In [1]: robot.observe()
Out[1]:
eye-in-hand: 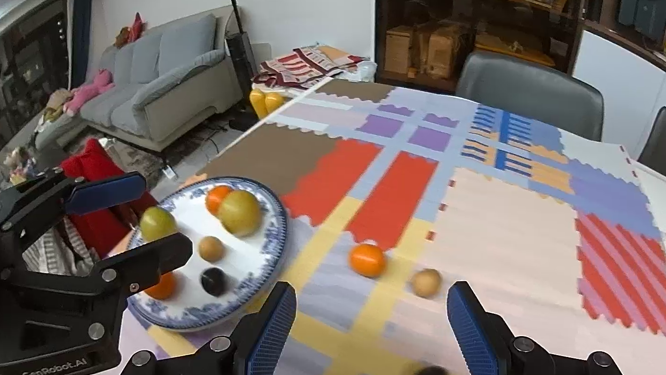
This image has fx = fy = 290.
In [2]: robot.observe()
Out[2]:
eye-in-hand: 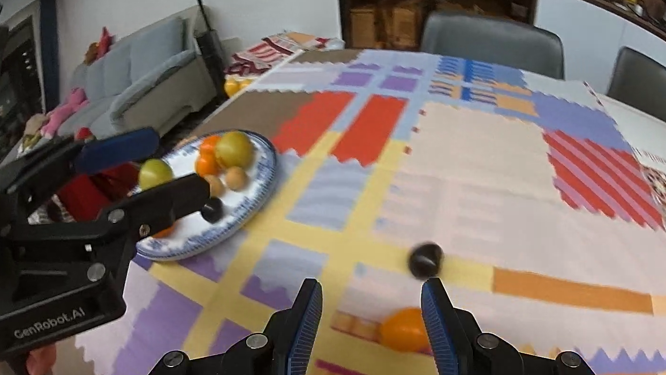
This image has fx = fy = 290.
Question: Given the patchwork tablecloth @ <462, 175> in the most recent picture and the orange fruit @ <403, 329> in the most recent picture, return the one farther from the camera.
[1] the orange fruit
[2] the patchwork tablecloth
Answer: 2

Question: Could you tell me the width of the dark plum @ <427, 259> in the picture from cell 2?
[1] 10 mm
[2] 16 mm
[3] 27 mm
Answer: 3

